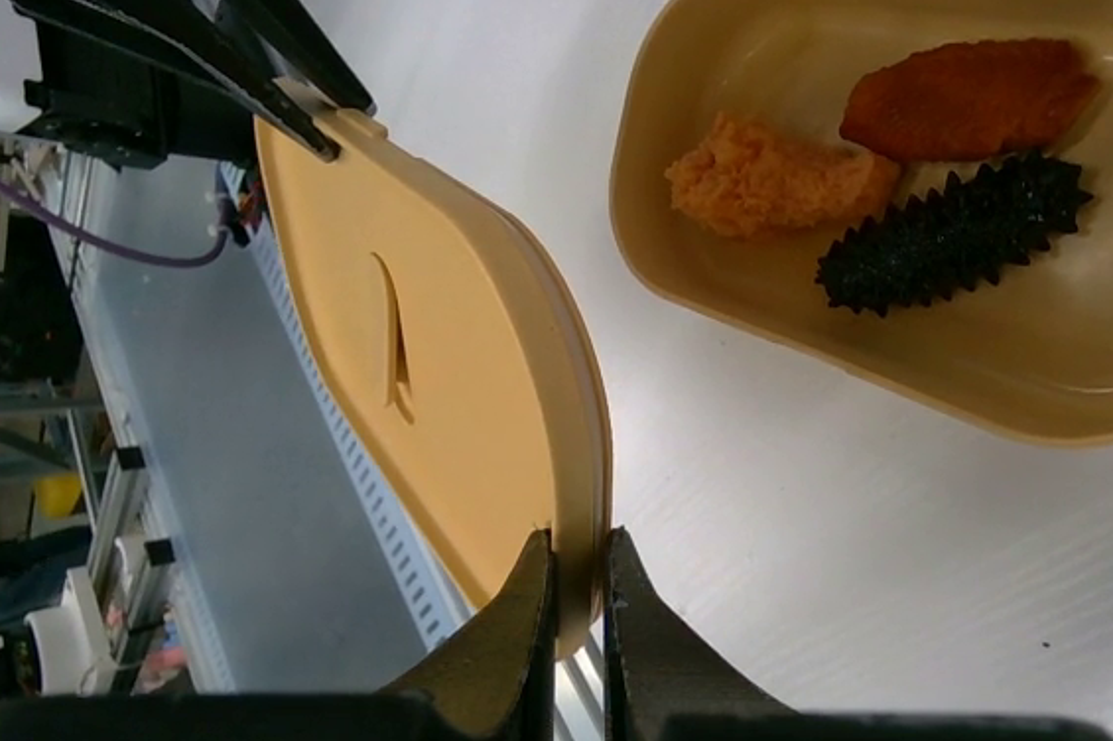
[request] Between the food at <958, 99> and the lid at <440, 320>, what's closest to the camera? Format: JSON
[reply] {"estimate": "lid"}
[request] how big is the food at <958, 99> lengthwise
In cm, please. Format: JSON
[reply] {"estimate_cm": 6}
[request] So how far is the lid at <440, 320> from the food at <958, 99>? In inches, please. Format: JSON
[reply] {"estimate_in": 6}
